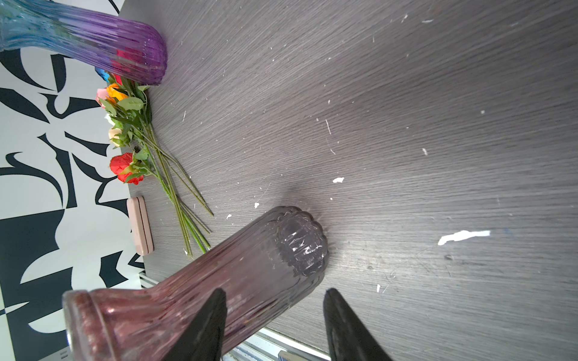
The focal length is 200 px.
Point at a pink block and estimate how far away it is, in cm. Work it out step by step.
Pixel: (139, 224)
Endpoints: (134, 197), (146, 254)
Size in the image = √((146 - 134)² + (254 - 197)²) = 58 px
Physical size ≈ 16.8 cm
Distance from the camera = focal length × physical size / size in the image = 200 × 16.8 / 58 = 57.9 cm
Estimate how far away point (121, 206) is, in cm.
69.3
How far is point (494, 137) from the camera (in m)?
0.148
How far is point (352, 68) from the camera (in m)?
0.202
